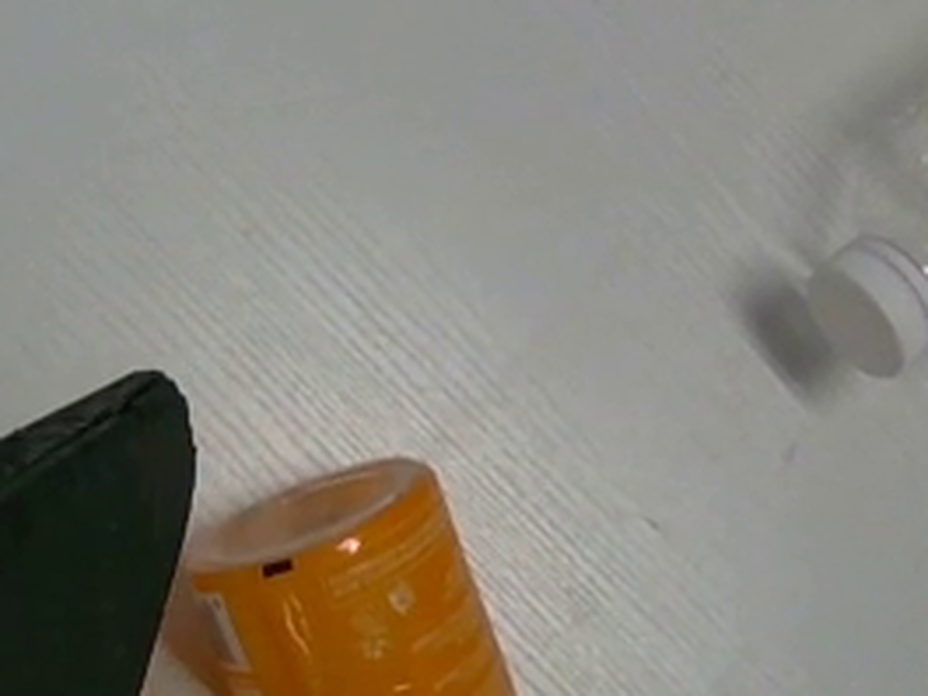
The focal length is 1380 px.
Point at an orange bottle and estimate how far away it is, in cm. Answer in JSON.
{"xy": [372, 694], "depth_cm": 30.9}
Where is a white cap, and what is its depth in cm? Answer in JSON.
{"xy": [877, 309], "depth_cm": 39.4}
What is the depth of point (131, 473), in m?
0.132
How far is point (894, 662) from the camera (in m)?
0.428
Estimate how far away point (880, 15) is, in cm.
48.5
